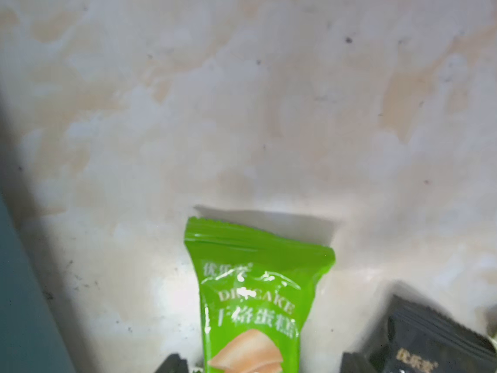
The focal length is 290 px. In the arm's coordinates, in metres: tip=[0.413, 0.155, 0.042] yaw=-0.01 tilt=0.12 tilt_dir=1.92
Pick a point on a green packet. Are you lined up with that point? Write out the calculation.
Green packet: pixel (252, 304)
Where the gripper would land: (282, 317)
Error right in the picture ≈ -0.011 m
Error up in the picture ≈ 0.006 m
Picture right, in the arm's axes = (cos(yaw), sin(yaw)) = (cos(-0.01), sin(-0.01)) = (1.000, -0.010)
Picture up, in the arm's axes = (-sin(yaw), cos(yaw)) = (0.010, 1.000)
Move = error right × picture right + error up × picture up = -0.011 × (1.000, -0.010) + 0.006 × (0.010, 1.000) = (-0.011, 0.006) m
New position = tip + move = (0.413, 0.155) + (-0.011, 0.006) = (0.402, 0.161) m
Length of the move = √((-0.011)² + 0.006²) = 0.013 m
Lined up (within 0.02 m)? 0.013 < 0.02, so yes
